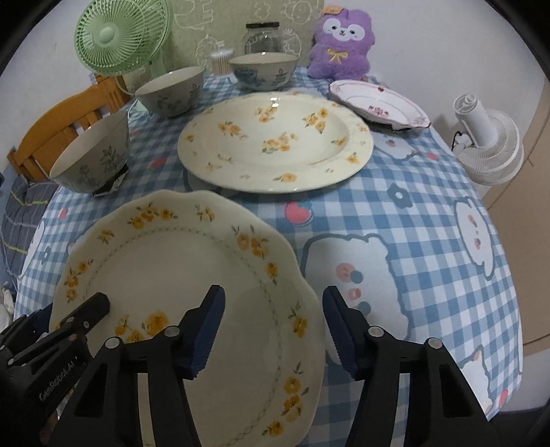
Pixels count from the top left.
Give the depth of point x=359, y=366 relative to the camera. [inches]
2.4
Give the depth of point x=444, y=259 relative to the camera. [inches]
5.9
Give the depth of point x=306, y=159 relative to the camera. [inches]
8.0
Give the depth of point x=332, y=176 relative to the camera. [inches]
6.1
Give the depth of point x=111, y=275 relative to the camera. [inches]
5.4
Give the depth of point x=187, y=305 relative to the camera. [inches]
5.3
